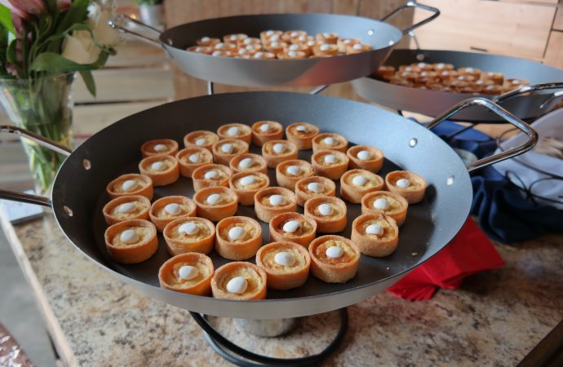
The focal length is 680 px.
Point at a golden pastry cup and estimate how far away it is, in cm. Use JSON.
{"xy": [192, 260], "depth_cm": 63.6}
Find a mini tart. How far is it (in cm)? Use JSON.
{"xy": [242, 271], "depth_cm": 62.5}
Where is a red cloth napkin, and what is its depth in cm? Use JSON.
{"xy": [450, 265], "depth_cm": 74.2}
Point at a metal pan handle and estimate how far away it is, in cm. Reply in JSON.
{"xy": [500, 114], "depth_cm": 63.7}
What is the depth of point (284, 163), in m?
0.806
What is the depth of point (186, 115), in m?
0.881
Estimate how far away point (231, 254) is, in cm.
65.9
